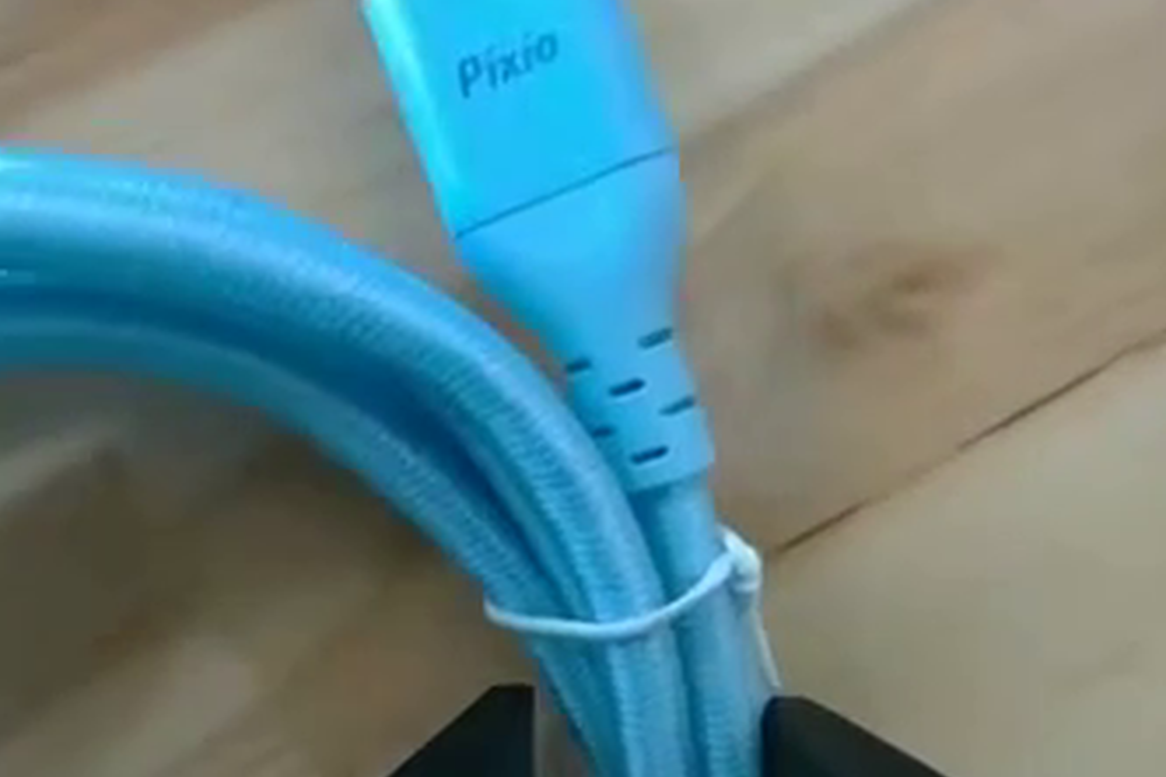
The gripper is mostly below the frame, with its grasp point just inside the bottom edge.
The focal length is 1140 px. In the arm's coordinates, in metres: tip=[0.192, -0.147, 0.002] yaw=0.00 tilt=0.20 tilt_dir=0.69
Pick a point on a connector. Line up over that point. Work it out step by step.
Connector: at (495, 12)
Where the gripper would land: (653, 741)
Error right in the image ≈ -0.015 m
Error up in the image ≈ 0.064 m
Image right, in the arm's axes = (cos(yaw), sin(yaw)) = (cos(0.00), sin(0.00)) = (1.000, 0.000)
Image up, in the arm's axes = (-sin(yaw), cos(yaw)) = (0.000, 1.000)
Move = error right × image right + error up × image up = -0.015 × (1.000, 0.000) + 0.064 × (0.000, 1.000) = (-0.015, 0.064) m
Target = tip + move = (0.192, -0.147) + (-0.015, 0.064) = (0.177, -0.083) m
Length of the move = √((-0.015)² + 0.064²) = 0.066 m
Lined up to begin with (within 0.02 m)? 0.066 ≥ 0.02, so no
